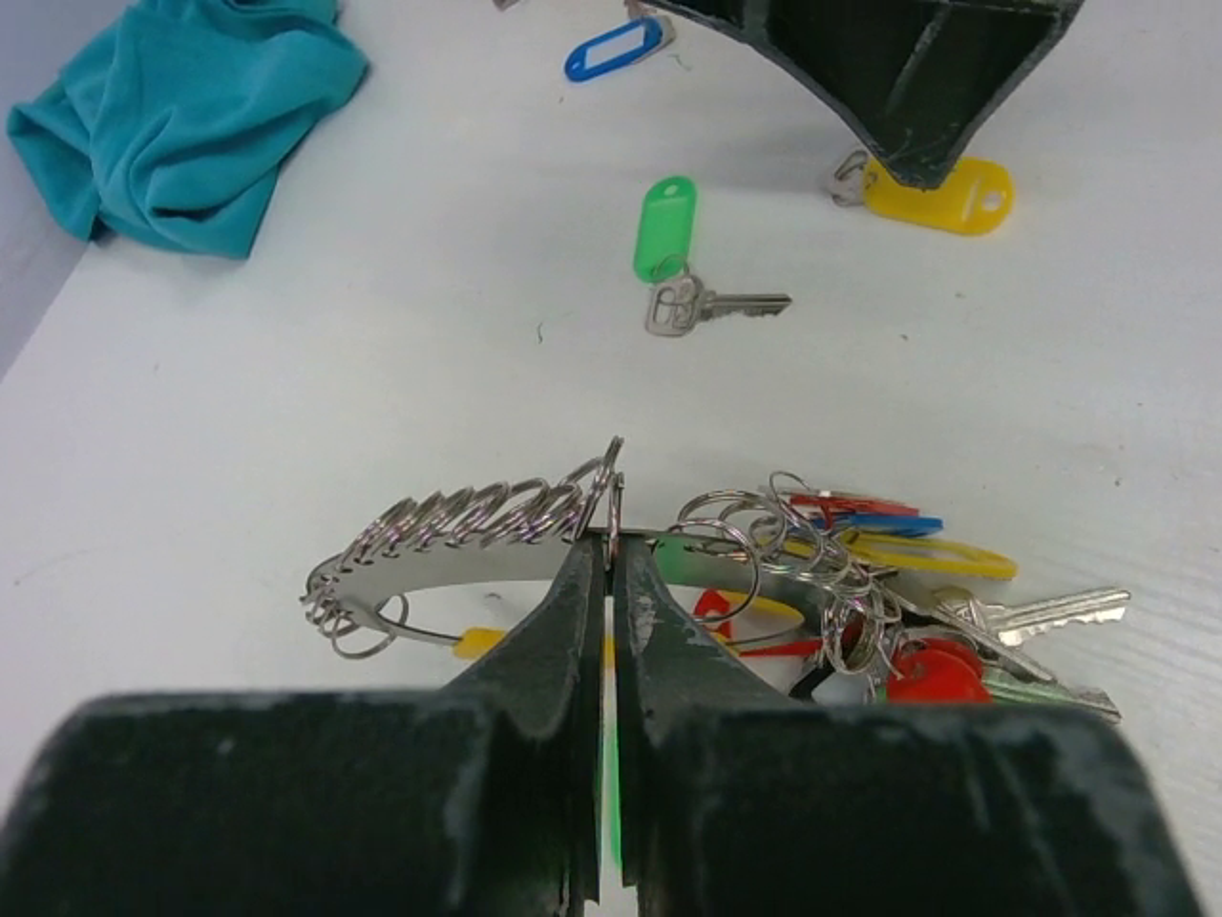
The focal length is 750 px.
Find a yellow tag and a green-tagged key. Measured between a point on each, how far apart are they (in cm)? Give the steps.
Yellow tag: at (974, 201), depth: about 23.0 cm
Green-tagged key: at (669, 209), depth: about 28.7 cm
Difference in the image plane: about 9.3 cm
Depth difference = 28.7 - 23.0 = 5.7 cm
Total distance = sqrt(difference in the image plane^2 + depth difference^2) = sqrt(9.3^2 + 5.7^2) = 10.9 cm
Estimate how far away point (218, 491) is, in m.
0.34
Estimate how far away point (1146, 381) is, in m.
0.20
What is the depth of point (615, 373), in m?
0.27
